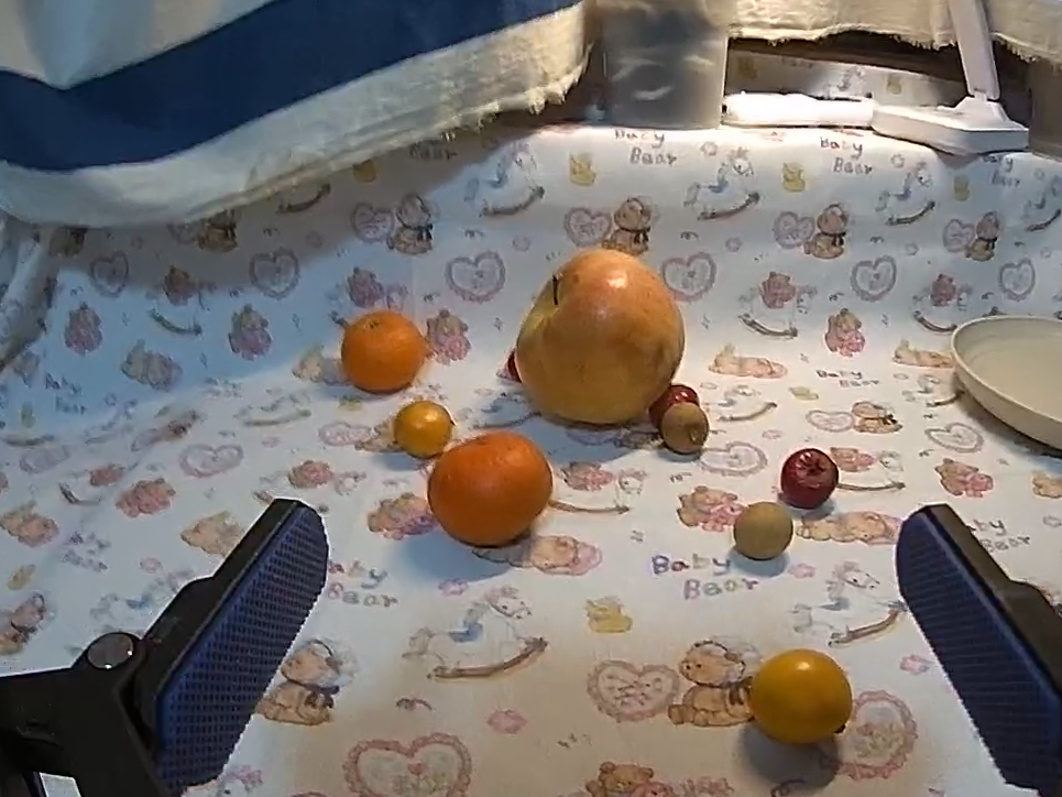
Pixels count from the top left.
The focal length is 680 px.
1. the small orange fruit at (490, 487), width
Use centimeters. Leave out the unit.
4.9
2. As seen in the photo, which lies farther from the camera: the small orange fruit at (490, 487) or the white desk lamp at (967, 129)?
white desk lamp
